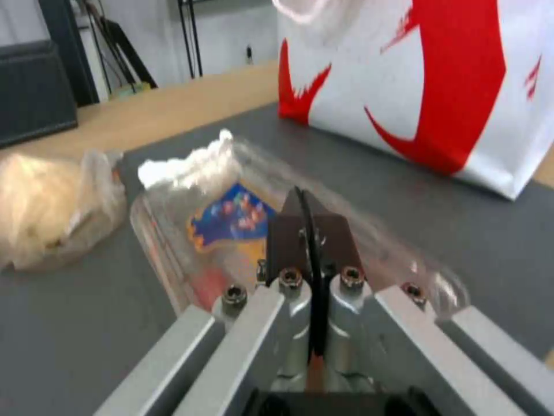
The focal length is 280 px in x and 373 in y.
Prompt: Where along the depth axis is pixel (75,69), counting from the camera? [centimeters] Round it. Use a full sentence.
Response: Pixel (75,69) has a depth from the camera of 64 cm.

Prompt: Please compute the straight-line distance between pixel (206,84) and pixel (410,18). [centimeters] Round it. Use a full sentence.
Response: As the crow flies, pixel (206,84) to pixel (410,18) is 46 cm.

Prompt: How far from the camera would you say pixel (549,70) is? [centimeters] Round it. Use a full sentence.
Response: Pixel (549,70) lies at roughly 20 cm from the camera.

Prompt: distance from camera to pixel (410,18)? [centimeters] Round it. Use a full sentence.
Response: Pixel (410,18) is at a depth of 21 cm.

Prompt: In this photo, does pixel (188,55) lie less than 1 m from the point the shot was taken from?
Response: no

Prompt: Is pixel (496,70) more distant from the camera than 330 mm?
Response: no

